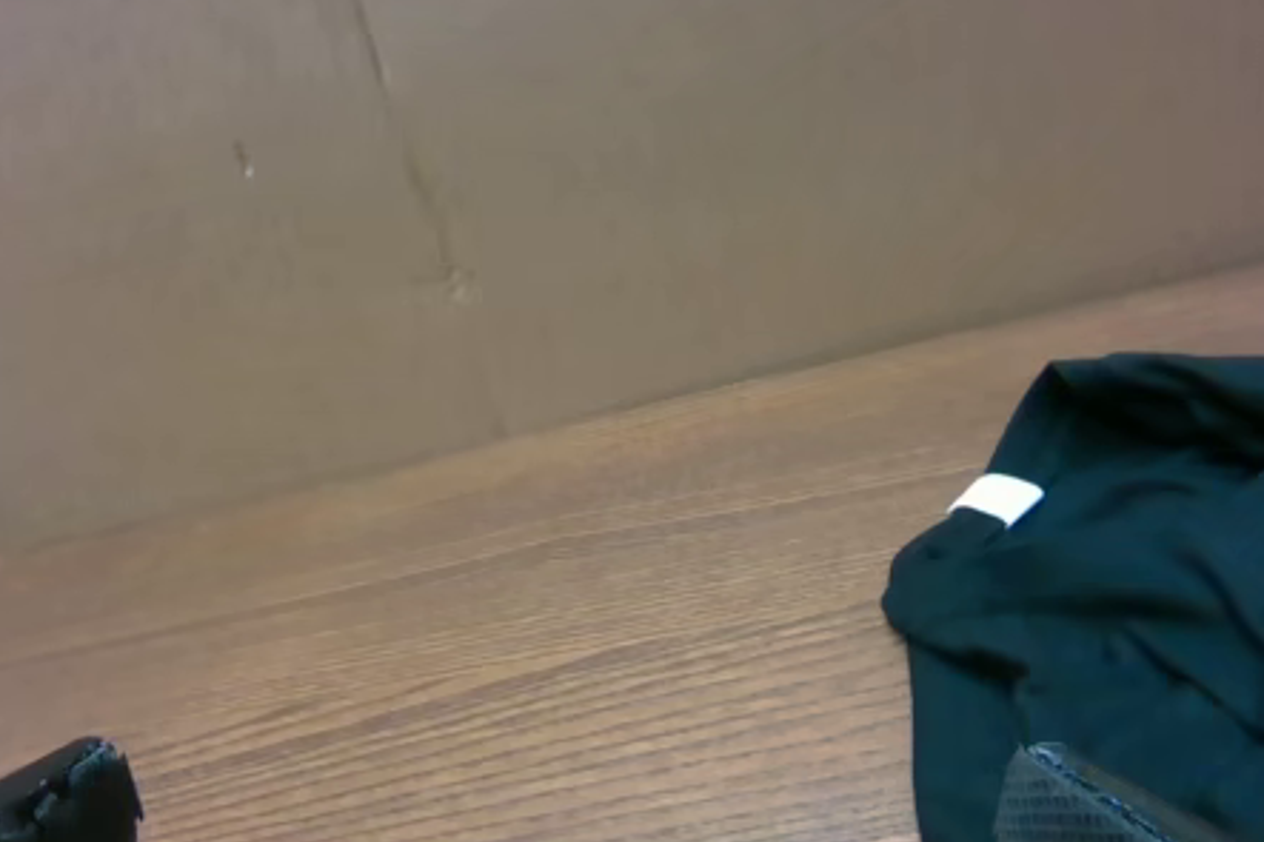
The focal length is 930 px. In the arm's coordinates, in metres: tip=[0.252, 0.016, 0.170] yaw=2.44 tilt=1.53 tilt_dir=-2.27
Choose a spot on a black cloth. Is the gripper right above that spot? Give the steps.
Black cloth: at (1216, 617)
Spot straight below the gripper: below the picture
Gap right in the picture ~ 0.169 m
Gap up in the picture ~ 0.166 m
Picture right, in the arm's axes = (cos(yaw), sin(yaw)) = (cos(2.44), sin(2.44)) = (-0.764, 0.645)
Picture up, in the arm's axes = (-sin(yaw), cos(yaw)) = (-0.645, -0.764)
Move = gap right * picture right + gap up * picture up = 0.169 * (-0.764, 0.645) + 0.166 * (-0.645, -0.764) = (-0.236, -0.018) m
New position = tip + move = (0.252, 0.016) + (-0.236, -0.018) = (0.016, -0.002) m
Length of the move = sqrt((-0.236)**2 + (-0.018)**2) = 0.237 m
Lined up (within 0.02 m)? 0.237 >= 0.02, so no
